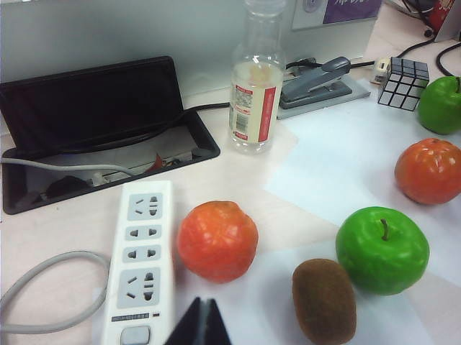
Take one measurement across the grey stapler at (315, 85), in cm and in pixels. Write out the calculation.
True span ~ 5.1 cm
Endpoints: (311, 69), (319, 100)
Span in the image = sqrt((319 - 311)**2 + (100 - 69)**2) = 32 px
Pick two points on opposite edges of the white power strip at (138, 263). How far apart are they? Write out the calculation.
True span ~ 5.4 cm
Endpoints: (111, 263), (171, 263)
Span in the image = 171 - 111 = 60 px
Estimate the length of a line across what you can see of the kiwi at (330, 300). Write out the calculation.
True span ~ 4.9 cm
Endpoints: (295, 307), (354, 296)
Span in the image = sqrt((354 - 295)**2 + (307 - 296)**2) = 60 px
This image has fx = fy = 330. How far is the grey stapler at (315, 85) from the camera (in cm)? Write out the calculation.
Depth = focal length * true span / span in the image = 330 * 5.1 / 32 = 52.6 cm
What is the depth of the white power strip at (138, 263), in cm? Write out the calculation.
Depth = focal length * true span / span in the image = 330 * 5.4 / 60 = 29.7 cm
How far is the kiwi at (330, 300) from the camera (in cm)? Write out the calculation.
Depth = focal length * true span / span in the image = 330 * 4.9 / 60 = 27.0 cm
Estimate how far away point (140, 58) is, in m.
0.459
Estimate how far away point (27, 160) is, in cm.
42.4
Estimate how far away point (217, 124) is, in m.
0.493
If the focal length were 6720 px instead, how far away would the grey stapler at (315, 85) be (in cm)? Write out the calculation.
Depth = focal length * true span / span in the image = 6720 * 5.1 / 32 = 1071.0 cm
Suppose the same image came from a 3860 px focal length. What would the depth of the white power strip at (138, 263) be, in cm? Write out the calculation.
Depth = focal length * true span / span in the image = 3860 * 5.4 / 60 = 347.4 cm
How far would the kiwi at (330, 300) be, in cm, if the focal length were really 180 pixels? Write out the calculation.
Depth = focal length * true span / span in the image = 180 * 4.9 / 60 = 14.7 cm
